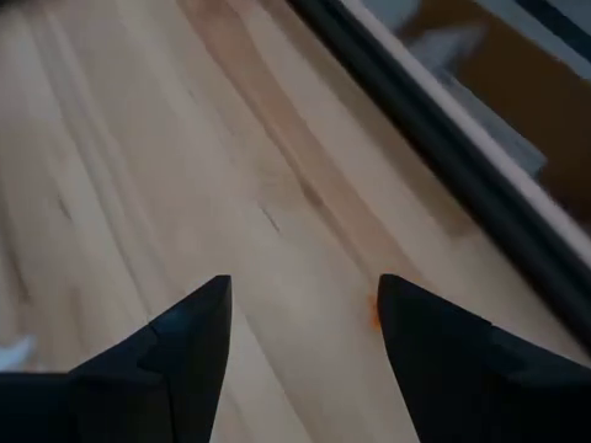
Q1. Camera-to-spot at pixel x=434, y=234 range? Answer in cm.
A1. Along the camera's viewing axis, the spot at pixel x=434, y=234 is 22.4 cm out.

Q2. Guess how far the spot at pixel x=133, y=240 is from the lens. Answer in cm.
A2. Measured from the camera, the spot at pixel x=133, y=240 is 23.3 cm away.

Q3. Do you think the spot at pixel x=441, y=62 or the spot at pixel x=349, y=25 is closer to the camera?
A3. Between the spot at pixel x=441, y=62 and the spot at pixel x=349, y=25, the lens is nearest to the spot at pixel x=349, y=25.

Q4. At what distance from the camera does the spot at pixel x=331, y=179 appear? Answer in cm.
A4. In camera coordinates, the spot at pixel x=331, y=179 has a depth of 23.9 cm.

